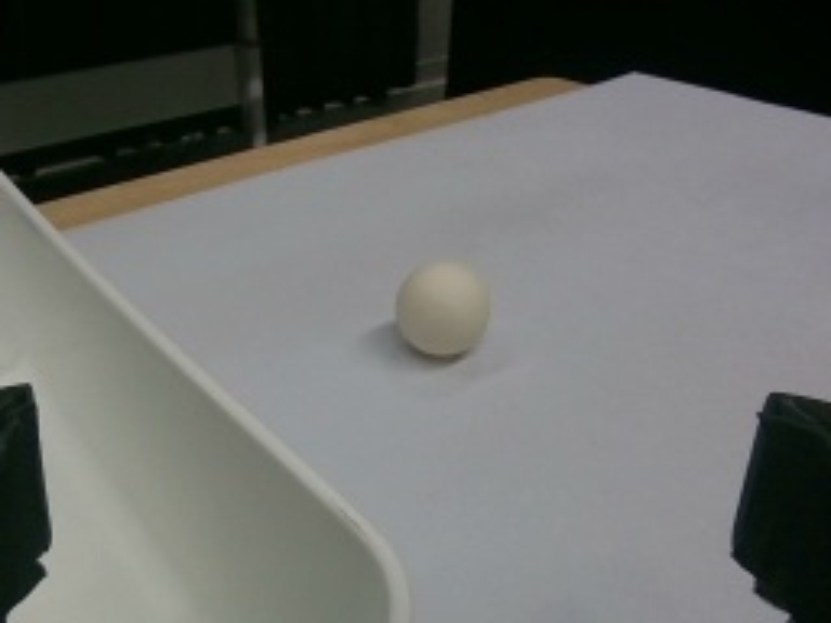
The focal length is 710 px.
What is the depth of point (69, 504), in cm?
24.0
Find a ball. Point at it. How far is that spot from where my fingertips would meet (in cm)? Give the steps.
Where the fingertips would meet: pixel (384, 436), depth ≈ 11.4 cm
Ball: pixel (439, 306), depth ≈ 28.7 cm
Ahead = object depth - fingertip depth = 28.7 - 11.4 = 17.3 cm
Right of the fingertips ≈ 3.7 cm
Down from the fingertips ≈ -4.1 cm
Distance = √(ahead² + right² + down²) = √(17.3² + 3.7² + (-4.1)²) = 18.2 cm
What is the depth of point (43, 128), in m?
1.734
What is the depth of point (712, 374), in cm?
29.7
